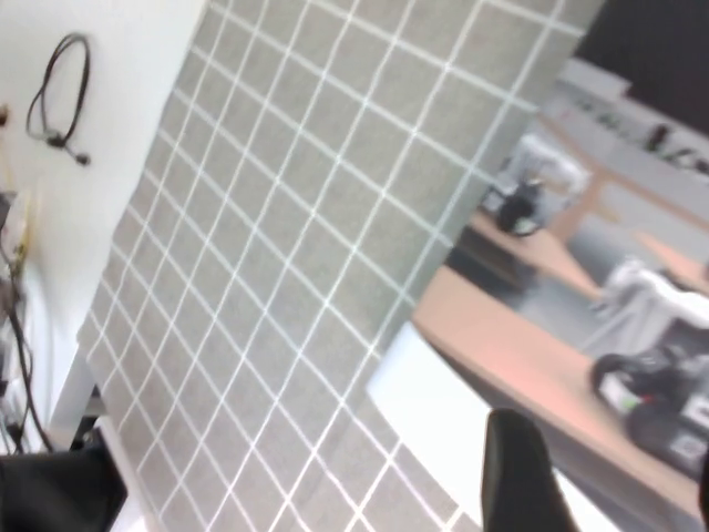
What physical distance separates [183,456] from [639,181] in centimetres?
36.5

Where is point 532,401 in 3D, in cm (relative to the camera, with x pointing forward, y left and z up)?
(30.2, -8.0, -5.4)

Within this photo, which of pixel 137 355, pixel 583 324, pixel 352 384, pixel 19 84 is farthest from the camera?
pixel 19 84

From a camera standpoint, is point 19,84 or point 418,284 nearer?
point 418,284

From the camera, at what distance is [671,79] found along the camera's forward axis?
268mm

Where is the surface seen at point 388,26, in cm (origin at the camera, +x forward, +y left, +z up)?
(38.1, -2.0, 14.4)

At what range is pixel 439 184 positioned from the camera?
344mm

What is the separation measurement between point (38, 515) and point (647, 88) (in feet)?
1.604

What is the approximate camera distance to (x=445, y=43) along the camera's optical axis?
34.9 centimetres

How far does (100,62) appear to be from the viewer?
0.679 metres

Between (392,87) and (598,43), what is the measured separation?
11.9 cm

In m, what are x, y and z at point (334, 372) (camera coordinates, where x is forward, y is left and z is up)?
(0.388, 0.011, -0.053)

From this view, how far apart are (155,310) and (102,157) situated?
0.197m

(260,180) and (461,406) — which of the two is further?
(260,180)

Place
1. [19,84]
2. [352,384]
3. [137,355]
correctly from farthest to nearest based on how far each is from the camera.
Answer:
[19,84] > [137,355] > [352,384]

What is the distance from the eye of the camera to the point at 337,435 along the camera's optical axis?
1.251 ft

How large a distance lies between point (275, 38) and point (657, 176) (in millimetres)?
286

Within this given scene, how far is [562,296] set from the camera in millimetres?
297

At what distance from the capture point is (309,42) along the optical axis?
43.3cm

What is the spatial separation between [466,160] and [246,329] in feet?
0.649

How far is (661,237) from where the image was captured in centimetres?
27.0

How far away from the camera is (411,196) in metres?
0.357
